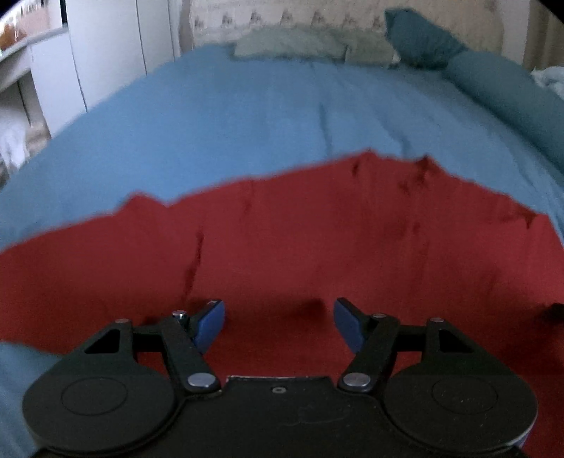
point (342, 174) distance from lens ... 10.5 in
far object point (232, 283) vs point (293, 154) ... point (293, 154)
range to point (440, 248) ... 7.9 in
